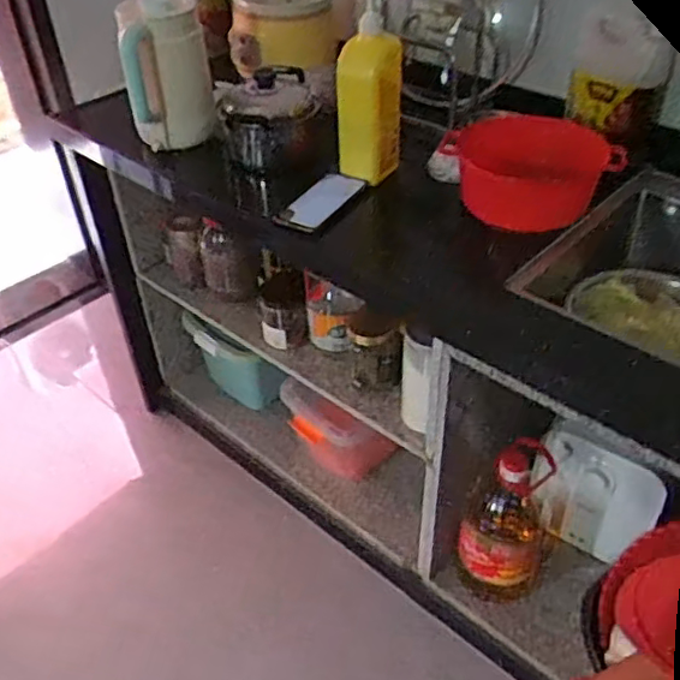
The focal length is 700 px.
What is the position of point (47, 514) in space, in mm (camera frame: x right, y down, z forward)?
(-787, 470, 1890)

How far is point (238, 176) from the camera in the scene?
3.826 ft

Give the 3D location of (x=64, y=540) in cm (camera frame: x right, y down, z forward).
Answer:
(-63.5, 46.1, 161.8)

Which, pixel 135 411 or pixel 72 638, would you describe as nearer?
pixel 72 638

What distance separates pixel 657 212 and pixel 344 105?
0.527m

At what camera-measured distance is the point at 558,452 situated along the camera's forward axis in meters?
1.320

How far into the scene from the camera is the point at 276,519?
5.099 ft

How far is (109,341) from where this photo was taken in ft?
6.377

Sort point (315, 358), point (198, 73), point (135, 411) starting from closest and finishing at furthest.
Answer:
1. point (198, 73)
2. point (315, 358)
3. point (135, 411)

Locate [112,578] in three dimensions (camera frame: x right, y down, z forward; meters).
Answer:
(-0.492, 0.515, 1.518)

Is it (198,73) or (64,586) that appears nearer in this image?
(198,73)

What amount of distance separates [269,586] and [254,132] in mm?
948

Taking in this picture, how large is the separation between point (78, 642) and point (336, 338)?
817mm

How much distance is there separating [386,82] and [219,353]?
834 millimetres

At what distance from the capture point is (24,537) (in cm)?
188.8

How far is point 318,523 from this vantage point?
154.1 cm

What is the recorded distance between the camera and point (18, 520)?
1880 mm

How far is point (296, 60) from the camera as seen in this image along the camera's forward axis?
5.003ft

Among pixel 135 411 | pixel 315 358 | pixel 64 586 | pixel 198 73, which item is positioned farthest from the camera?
pixel 135 411

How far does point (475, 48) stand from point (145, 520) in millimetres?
1193

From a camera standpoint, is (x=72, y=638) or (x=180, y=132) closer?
(x=180, y=132)

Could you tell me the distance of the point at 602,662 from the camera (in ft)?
3.921

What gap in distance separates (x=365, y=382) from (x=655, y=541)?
581mm
